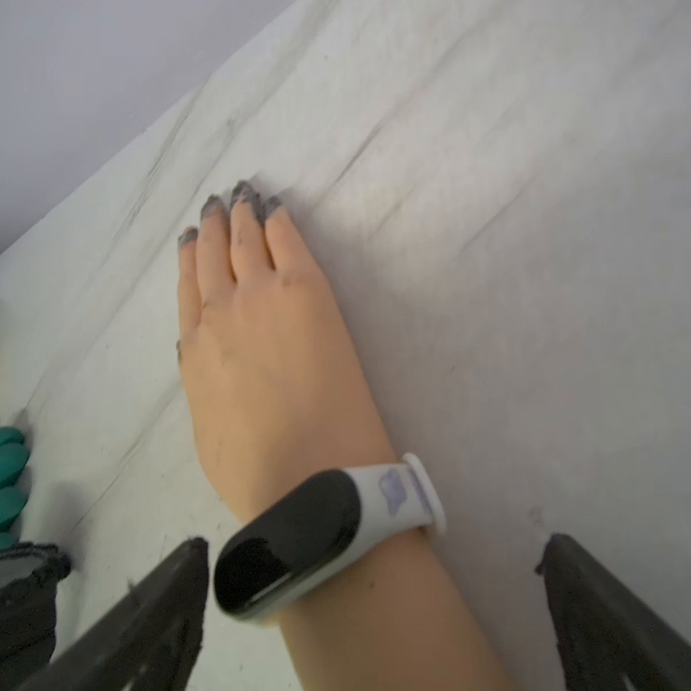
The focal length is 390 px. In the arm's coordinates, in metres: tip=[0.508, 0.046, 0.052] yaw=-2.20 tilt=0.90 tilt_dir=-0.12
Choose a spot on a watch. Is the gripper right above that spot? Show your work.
Watch: pixel (299, 538)
Spot straight below the gripper: (373, 558)
Error right in the picture ≈ -0.011 m
Error up in the picture ≈ 0.005 m
Picture right, in the arm's axes = (cos(yaw), sin(yaw)) = (cos(-2.20), sin(-2.20)) = (-0.589, -0.808)
Picture up, in the arm's axes = (-sin(yaw), cos(yaw)) = (0.808, -0.589)
Move = error right · picture right + error up · picture up = -0.011 · (-0.589, -0.808) + 0.005 · (0.808, -0.589) = (0.011, 0.006) m
Goal = tip + move = (0.508, 0.046) + (0.011, 0.006) = (0.519, 0.052) m
Distance to move = √(0.011² + 0.006²) = 0.013 m
Lined up (within 0.02 m)? 0.013 < 0.02, so yes
